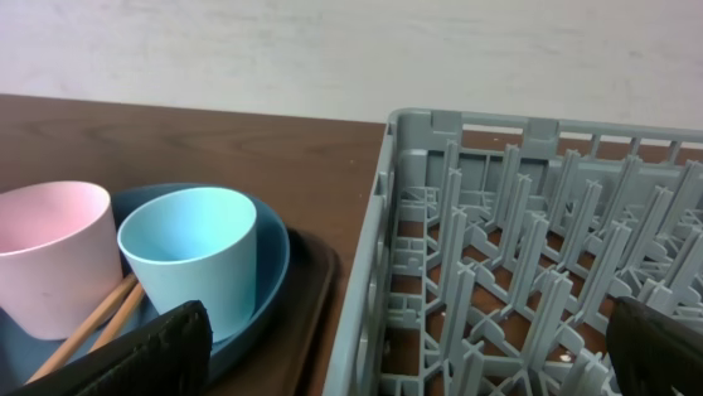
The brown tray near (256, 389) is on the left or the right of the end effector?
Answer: From what I can see, left.
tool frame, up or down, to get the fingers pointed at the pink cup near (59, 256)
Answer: In the tool frame, pointing straight at the pink cup near (59, 256) requires the gripper to move down.
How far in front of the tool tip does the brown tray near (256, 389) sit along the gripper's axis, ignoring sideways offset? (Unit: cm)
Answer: 10.1cm along the approach axis.
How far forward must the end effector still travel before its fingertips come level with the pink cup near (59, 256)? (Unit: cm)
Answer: Something like 11.7cm.
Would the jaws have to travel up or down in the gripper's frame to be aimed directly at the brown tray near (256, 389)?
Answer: In gripper coordinates, the vertical direction toward the brown tray near (256, 389) is down.
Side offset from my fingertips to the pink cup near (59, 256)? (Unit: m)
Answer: Roughly 0.191m left.
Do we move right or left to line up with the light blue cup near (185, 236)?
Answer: Looks like left.
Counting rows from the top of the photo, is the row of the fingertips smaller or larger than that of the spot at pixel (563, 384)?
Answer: The row number is smaller for the fingertips.
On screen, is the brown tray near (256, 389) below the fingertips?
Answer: Yes.
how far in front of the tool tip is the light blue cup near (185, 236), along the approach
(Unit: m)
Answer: The light blue cup near (185, 236): 0.166m.
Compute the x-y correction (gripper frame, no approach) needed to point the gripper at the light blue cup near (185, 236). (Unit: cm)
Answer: It's 14.8cm left and 7.7cm down in the gripper's frame.
